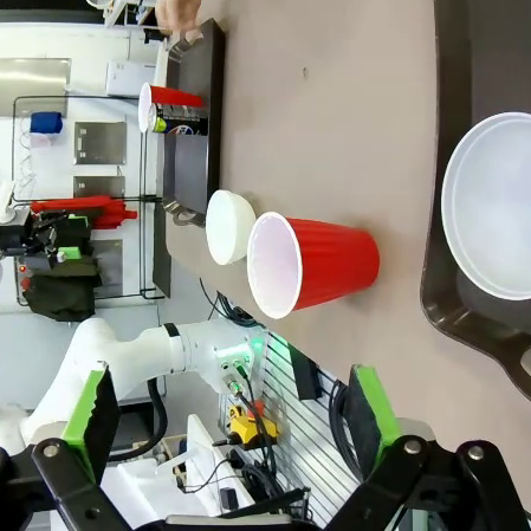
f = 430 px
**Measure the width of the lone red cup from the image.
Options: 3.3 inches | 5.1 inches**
3.3 inches

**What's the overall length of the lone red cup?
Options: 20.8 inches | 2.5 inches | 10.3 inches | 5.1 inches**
5.1 inches

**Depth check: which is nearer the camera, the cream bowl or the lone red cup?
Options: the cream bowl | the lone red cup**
the lone red cup

